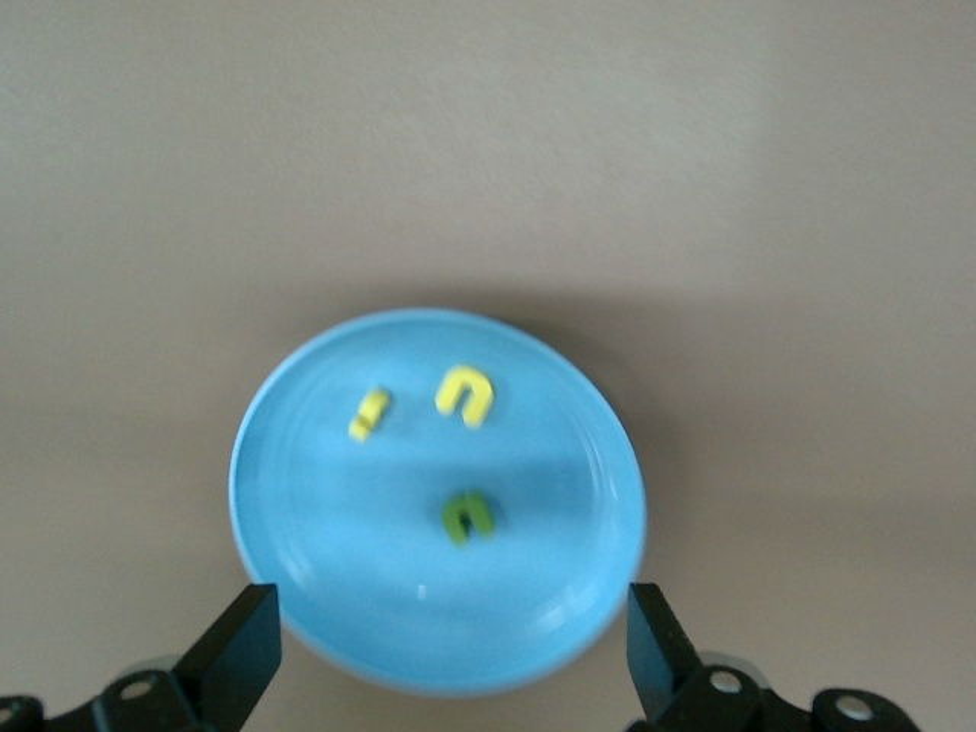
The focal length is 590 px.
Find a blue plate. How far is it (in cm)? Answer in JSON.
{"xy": [336, 565], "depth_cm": 30.9}
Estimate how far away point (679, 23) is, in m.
0.240
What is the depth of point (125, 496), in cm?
31.7
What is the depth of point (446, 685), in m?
0.302
